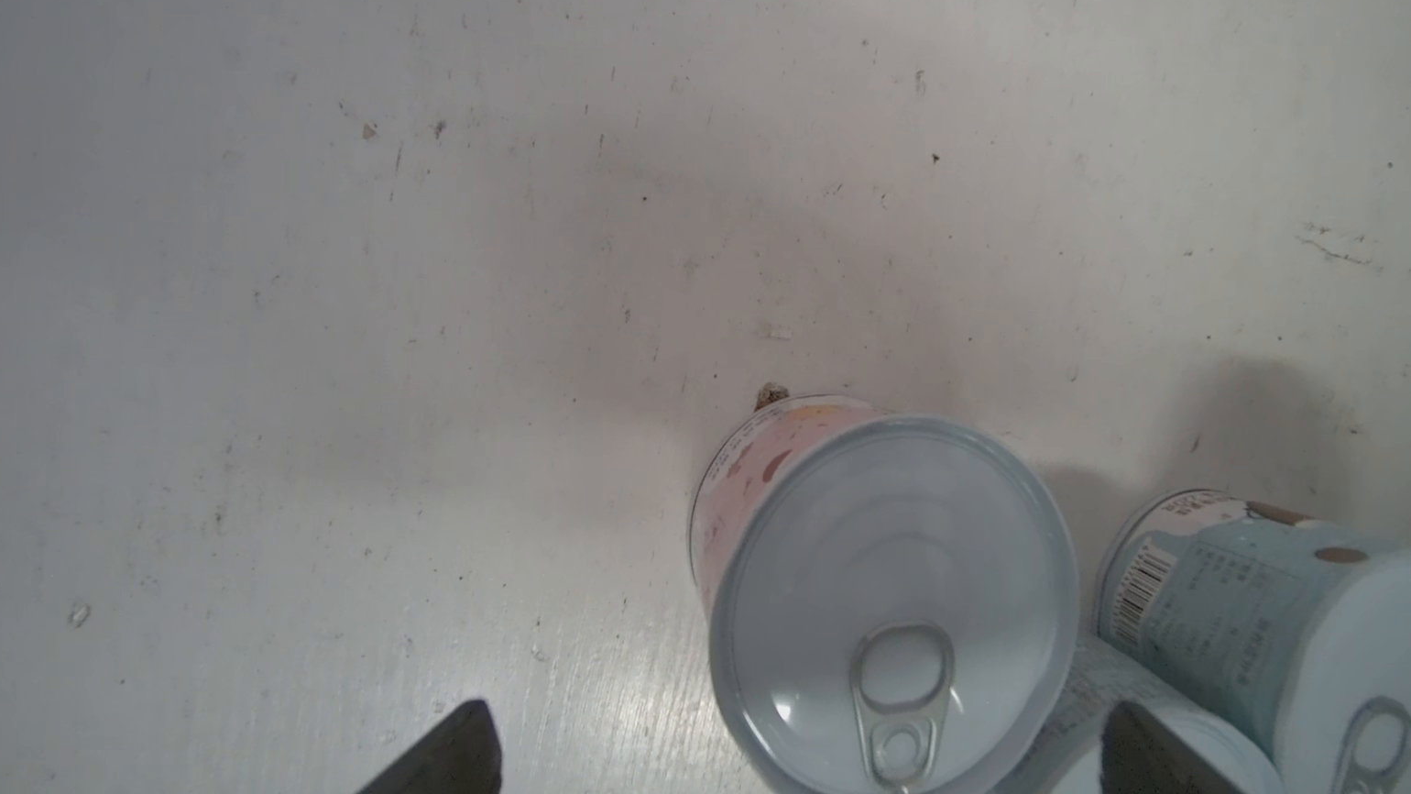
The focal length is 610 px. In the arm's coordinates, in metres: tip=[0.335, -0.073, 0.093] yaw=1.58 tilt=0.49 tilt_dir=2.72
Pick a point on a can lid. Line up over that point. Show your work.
Can lid: at (894, 604)
Where the gripper would land: (760, 682)
Error right in the image ≈ 0.026 m
Error up in the image ≈ 0.011 m
Image right, in the arm's axes = (cos(yaw), sin(yaw)) = (cos(1.58), sin(1.58)) = (-0.009, 1.000)
Image up, in the arm's axes = (-sin(yaw), cos(yaw)) = (-1.000, -0.009)
Move = error right · image right + error up · image up = 0.026 · (-0.009, 1.000) + 0.011 · (-1.000, -0.009) = (-0.011, 0.026) m
New position = tip + move = (0.335, -0.073) + (-0.011, 0.026) = (0.324, -0.047) m
Length of the move = √((-0.011)² + 0.026²) = 0.028 m
Already lined up (within 0.02 m)? 0.028 ≥ 0.02, so no
